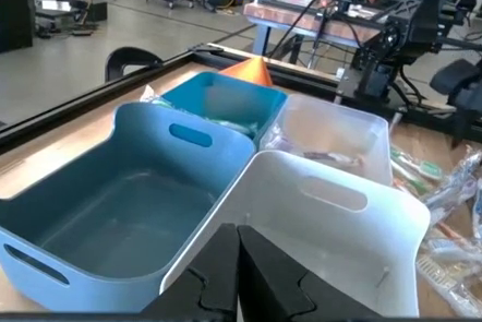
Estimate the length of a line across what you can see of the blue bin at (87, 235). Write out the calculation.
True size ≈ 21.7 cm
Edge pixels: (5, 271), (253, 146)
Apparent size = √((253 - 5)² + (271 - 146)²) = 278 px
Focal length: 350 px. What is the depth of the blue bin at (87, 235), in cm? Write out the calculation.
Distance from the camera = focal length × true size / apparent size = 350 × 21.7 / 278 = 27.3 cm
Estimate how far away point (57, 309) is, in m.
0.231
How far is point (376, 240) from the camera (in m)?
0.297
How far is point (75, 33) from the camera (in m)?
3.898
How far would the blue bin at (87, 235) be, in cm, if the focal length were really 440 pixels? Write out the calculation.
Distance from the camera = focal length × true size / apparent size = 440 × 21.7 / 278 = 34.3 cm
